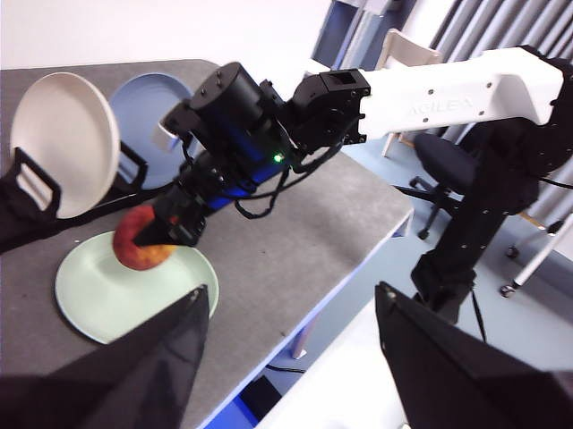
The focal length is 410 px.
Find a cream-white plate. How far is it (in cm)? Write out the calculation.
Position in the image: (106, 298)
Edges: (56, 300), (208, 262)
Apparent size = sqrt((208 - 56)**2 + (300 - 262)**2) = 157 px
Actual size ~ 20.0 cm
Distance = focal length * actual size / apparent size = 410 * 20.0 / 157 = 52.2 cm
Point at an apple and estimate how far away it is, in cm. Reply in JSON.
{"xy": [138, 258], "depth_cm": 49.5}
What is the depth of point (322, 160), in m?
0.435
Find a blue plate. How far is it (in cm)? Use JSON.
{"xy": [146, 97], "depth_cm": 69.5}
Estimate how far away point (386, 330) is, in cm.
12.0
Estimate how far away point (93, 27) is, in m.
0.937
